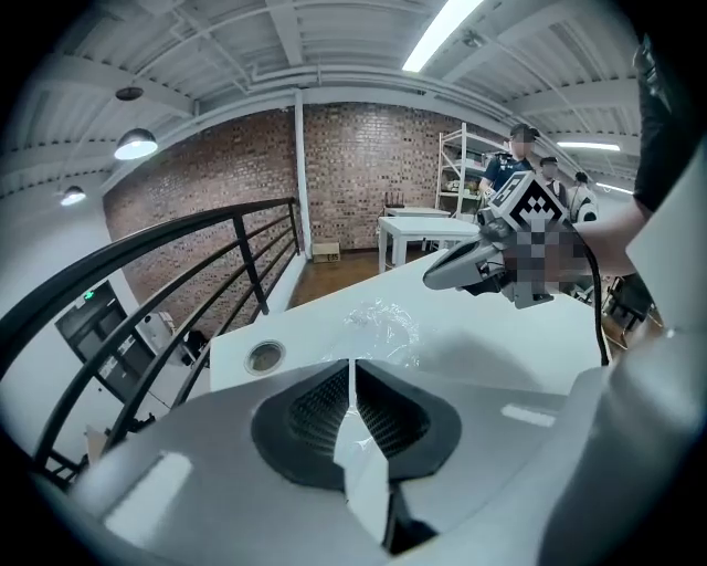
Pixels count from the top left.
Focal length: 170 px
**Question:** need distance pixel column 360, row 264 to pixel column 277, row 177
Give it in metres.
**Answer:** The distance is about 1.78 meters.

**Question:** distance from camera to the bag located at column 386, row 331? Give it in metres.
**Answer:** About 0.28 meters.

